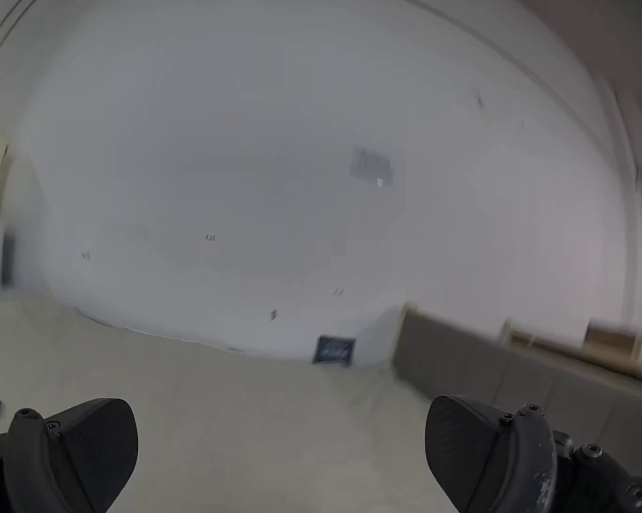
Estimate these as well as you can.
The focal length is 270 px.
The scene depth at the surface at [425, 232] is 130.6 centimeters.
As the crow flies, the surface at [500, 143] to the surface at [287, 168] is 144.0 centimeters.
The straight-line distance between the surface at [449, 158] and the surface at [335, 452] is 148.9 centimeters.
The surface at [51, 275] and the surface at [425, 232] are 198.2 centimeters apart.
